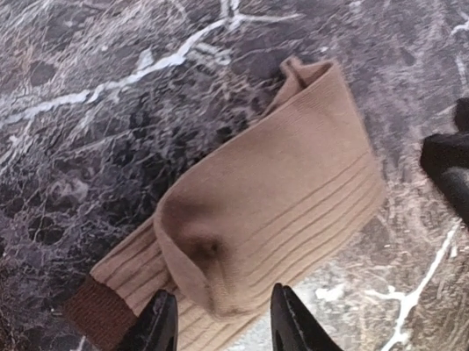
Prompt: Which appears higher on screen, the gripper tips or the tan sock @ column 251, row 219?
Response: the tan sock @ column 251, row 219

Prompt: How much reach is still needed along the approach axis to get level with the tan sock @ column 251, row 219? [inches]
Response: 1.9

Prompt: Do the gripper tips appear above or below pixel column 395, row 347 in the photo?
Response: above

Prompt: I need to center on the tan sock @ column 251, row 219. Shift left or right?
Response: right

